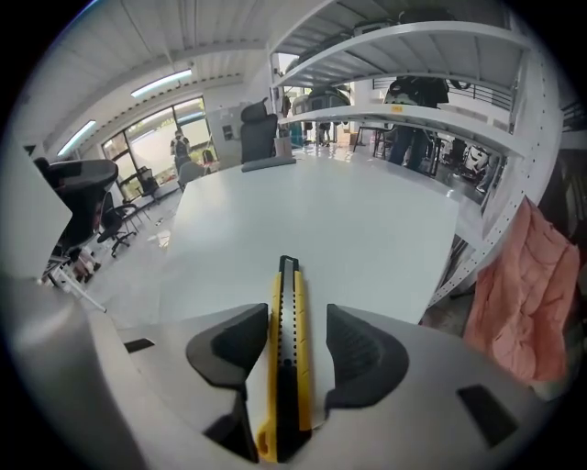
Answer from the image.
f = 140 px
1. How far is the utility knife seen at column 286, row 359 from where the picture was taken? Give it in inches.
approximately 3.5 inches
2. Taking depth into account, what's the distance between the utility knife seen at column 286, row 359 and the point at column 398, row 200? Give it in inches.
approximately 15.1 inches
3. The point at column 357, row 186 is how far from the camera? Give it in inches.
approximately 14.2 inches
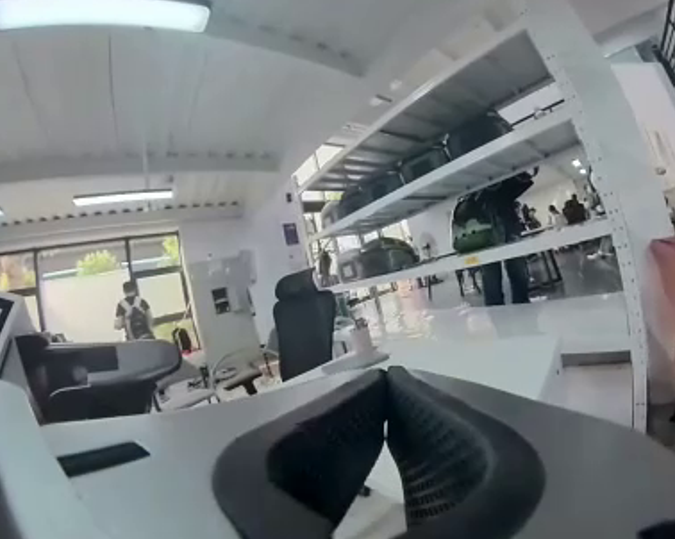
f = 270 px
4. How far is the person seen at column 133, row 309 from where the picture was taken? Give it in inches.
approximately 150.4 inches
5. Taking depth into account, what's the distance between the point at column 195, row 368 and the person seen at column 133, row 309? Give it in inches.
approximately 79.4 inches
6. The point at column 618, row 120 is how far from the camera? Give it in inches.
approximately 32.9 inches
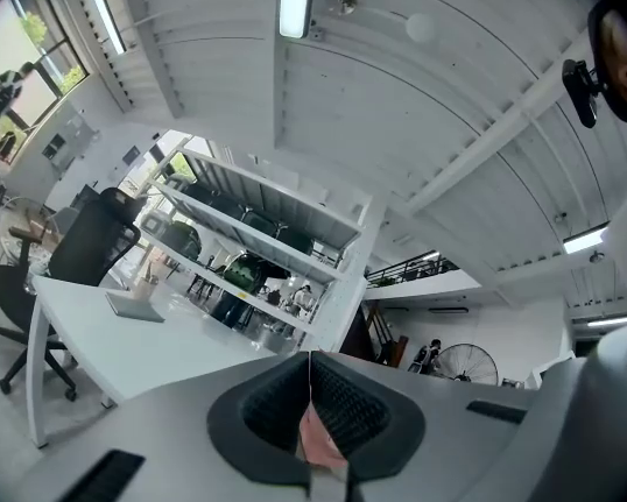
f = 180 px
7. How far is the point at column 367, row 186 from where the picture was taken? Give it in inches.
approximately 99.3 inches
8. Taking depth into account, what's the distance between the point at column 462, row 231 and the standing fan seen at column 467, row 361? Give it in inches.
approximately 78.3 inches
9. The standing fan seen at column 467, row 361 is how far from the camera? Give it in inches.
approximately 58.8 inches
